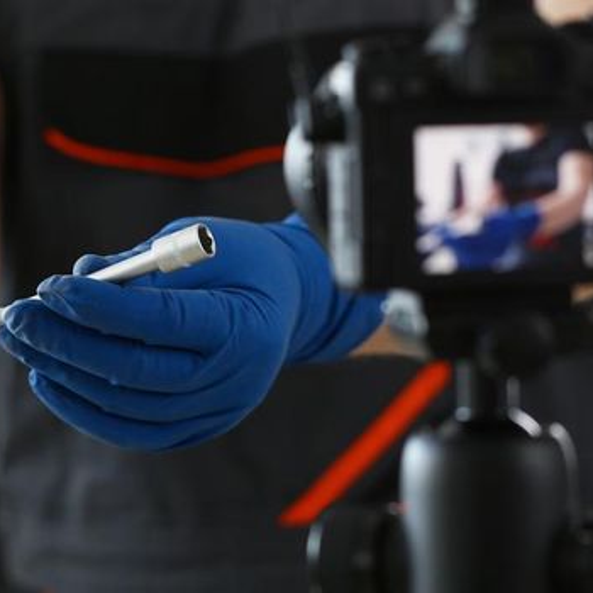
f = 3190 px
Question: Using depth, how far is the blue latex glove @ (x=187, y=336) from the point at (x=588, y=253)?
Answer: The distance is about 23 centimeters.

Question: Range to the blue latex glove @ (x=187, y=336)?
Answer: Somewhere near 150 centimeters.

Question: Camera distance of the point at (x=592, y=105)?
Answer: Depth: 135 centimeters.

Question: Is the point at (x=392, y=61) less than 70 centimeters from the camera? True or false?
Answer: false

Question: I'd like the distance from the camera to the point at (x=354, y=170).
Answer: 135 centimeters.

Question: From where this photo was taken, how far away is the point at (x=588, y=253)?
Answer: 136 centimeters.

